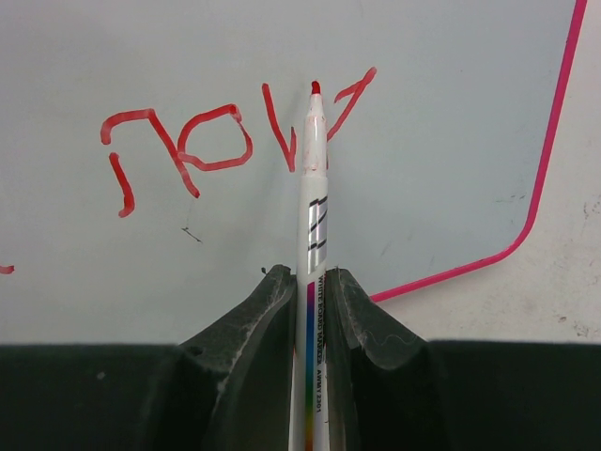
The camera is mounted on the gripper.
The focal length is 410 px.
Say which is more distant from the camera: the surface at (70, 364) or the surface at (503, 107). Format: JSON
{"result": "surface at (503, 107)"}

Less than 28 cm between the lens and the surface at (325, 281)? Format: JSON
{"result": true}

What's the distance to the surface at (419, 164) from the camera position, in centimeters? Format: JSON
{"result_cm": 18.5}

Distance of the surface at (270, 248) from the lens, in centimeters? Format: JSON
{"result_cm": 18.3}

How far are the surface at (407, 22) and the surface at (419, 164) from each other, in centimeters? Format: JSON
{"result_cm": 6.1}

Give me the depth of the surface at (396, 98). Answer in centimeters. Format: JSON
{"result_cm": 16.5}

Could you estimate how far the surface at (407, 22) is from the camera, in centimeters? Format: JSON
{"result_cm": 15.0}

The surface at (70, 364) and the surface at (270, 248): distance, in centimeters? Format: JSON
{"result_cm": 15.1}

